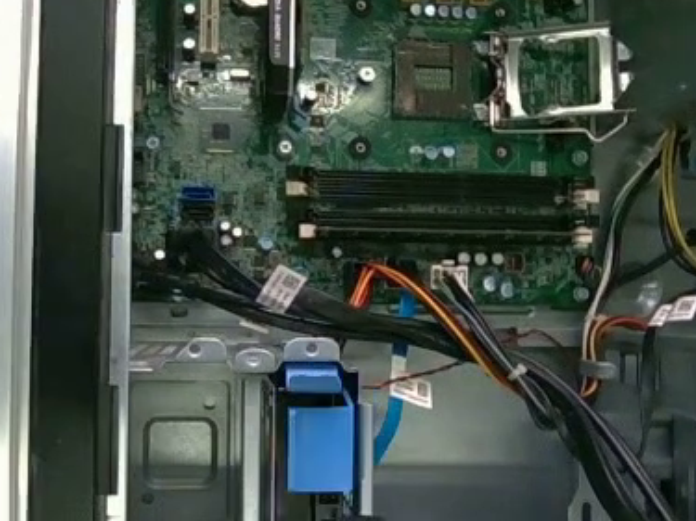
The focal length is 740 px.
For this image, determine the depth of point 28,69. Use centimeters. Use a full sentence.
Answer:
From the viewpoint of this photo, point 28,69 is 37.0 centimeters away.
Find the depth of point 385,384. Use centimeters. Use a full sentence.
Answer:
The z-distance from the camera to point 385,384 is 32.1 centimeters.
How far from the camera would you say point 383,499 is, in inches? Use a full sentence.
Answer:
Measured from the camera, point 383,499 is 15.4 inches away.
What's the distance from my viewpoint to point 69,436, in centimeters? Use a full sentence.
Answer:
The depth of point 69,436 is 19.9 centimeters.
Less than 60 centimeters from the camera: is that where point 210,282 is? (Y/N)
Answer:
Y
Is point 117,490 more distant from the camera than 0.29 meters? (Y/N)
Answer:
N
